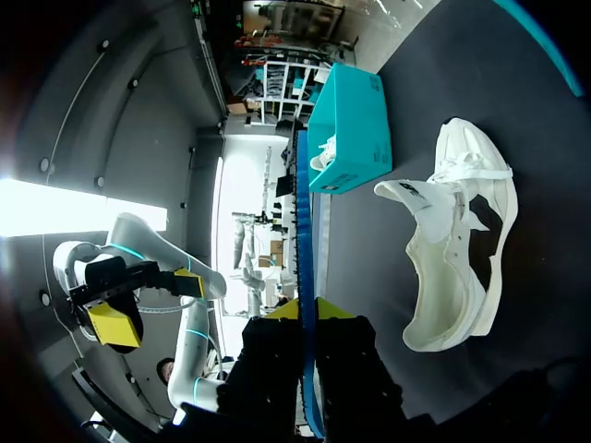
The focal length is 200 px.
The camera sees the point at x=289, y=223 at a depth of 212 cm.
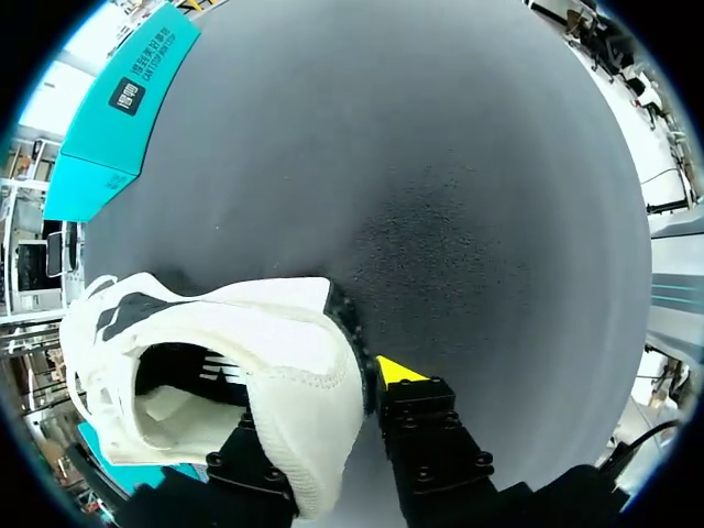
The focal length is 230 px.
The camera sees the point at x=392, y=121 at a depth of 14 cm.
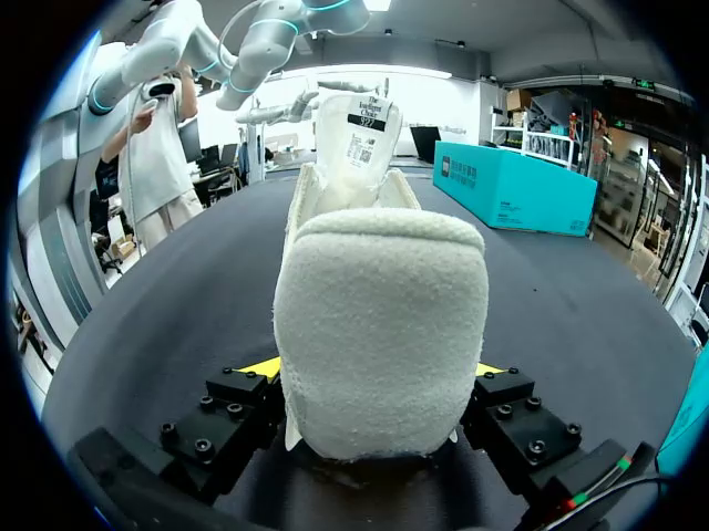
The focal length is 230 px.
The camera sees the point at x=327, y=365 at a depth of 6 cm.
